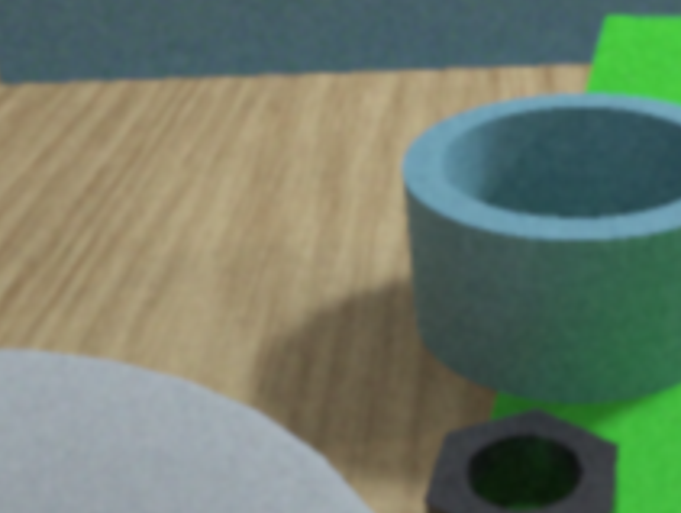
Question: From the camera's point of view, which is nearer: the spot at pixel x=530, y=359 or the spot at pixel x=456, y=79?
Answer: The spot at pixel x=530, y=359.

Question: From the camera's point of view, which is nearer: the spot at pixel x=166, y=98 or the spot at pixel x=91, y=511?
Answer: The spot at pixel x=91, y=511.

Question: From the camera's point of view, which is nearer: the spot at pixel x=585, y=230 or the spot at pixel x=233, y=162?
Answer: The spot at pixel x=585, y=230.

Question: For the log: distance between the spot at pixel x=456, y=79 and the spot at pixel x=395, y=498?
Answer: 28.5 cm.

Question: Depth to the spot at pixel x=395, y=498, please.
Answer: 25.8 cm.

Question: Any idea how far the spot at pixel x=166, y=98 is from the spot at pixel x=530, y=359?
Answer: 28.4 cm.

Question: What is the Euclidean distance between the spot at pixel x=91, y=511 and the spot at pixel x=585, y=230?
Answer: 12.8 cm.

